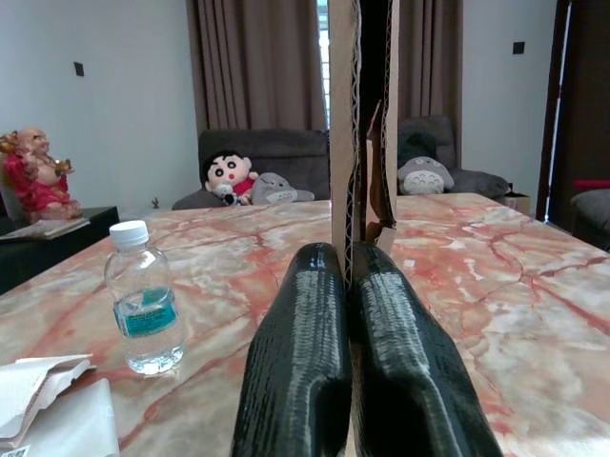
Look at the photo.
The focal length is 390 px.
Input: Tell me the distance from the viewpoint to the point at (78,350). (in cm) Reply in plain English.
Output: The scene depth at the point at (78,350) is 39.3 cm.
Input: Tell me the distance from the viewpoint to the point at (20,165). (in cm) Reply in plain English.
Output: The scene depth at the point at (20,165) is 157.3 cm.
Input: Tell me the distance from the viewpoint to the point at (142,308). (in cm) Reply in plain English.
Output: The scene depth at the point at (142,308) is 32.7 cm.
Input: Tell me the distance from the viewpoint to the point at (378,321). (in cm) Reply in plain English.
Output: The scene depth at the point at (378,321) is 6.3 cm.
